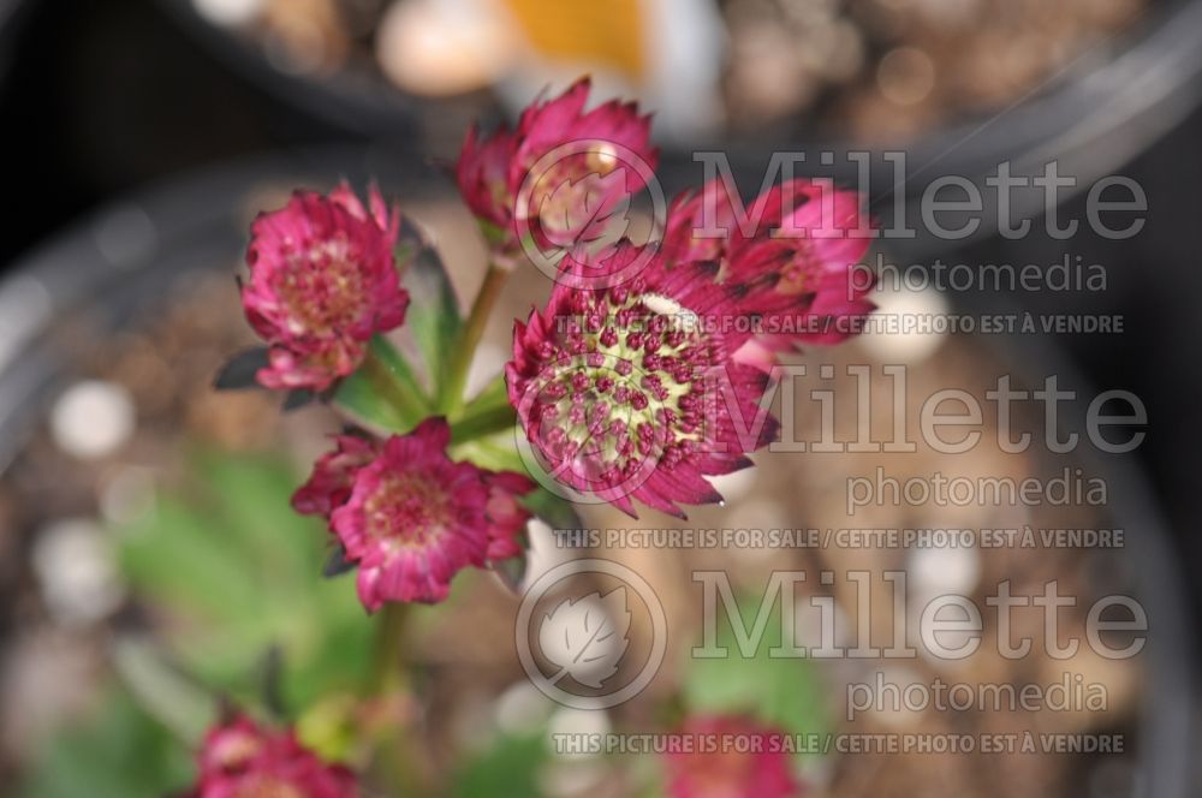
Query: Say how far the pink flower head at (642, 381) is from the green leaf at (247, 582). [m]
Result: The distance is about 0.116 meters.
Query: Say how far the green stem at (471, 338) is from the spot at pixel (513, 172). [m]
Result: The distance is about 0.017 meters.
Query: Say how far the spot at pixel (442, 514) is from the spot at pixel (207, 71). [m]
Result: The distance is about 0.227 meters.
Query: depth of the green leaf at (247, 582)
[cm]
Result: 27.8 centimeters from the camera.
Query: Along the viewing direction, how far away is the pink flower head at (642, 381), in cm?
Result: 17.8 centimeters, roughly.
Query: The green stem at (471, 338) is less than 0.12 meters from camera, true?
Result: No.
